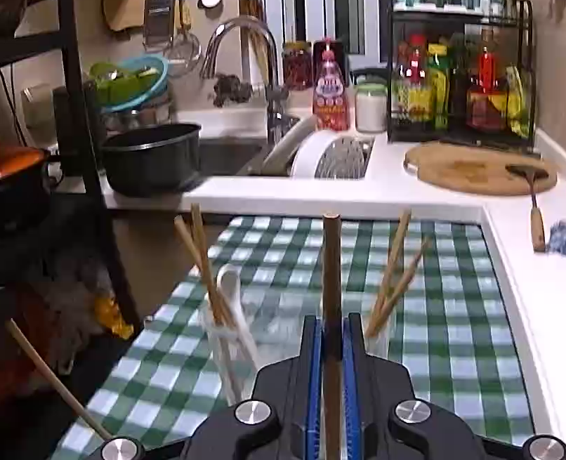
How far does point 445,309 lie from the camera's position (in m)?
0.553

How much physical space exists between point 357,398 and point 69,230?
2.968 ft

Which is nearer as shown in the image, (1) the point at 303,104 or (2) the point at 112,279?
(2) the point at 112,279

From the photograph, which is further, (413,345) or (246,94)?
(246,94)

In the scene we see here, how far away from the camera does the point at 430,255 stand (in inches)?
26.92

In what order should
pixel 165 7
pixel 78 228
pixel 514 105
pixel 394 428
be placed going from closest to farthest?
1. pixel 394 428
2. pixel 78 228
3. pixel 514 105
4. pixel 165 7

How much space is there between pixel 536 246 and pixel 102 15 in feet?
4.947

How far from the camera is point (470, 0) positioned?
3.086 feet

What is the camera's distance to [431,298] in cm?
58.0

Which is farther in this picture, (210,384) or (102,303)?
(102,303)

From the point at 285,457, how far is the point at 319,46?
1313 mm

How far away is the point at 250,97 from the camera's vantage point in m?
1.217

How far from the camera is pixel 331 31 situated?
1.300 m

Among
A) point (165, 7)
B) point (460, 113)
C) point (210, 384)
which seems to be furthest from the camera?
point (165, 7)

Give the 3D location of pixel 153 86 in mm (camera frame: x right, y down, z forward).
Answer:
(-402, -431, 1226)

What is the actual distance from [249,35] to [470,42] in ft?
2.302

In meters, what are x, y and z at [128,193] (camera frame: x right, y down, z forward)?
(-0.322, -0.074, 0.858)

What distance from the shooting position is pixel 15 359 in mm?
767

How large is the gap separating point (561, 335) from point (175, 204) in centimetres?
74.9

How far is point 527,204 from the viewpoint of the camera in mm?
711

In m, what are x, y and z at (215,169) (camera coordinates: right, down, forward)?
(-0.168, -0.149, 1.062)

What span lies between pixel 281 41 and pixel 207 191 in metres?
0.760

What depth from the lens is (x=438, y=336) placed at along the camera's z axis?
1.667ft
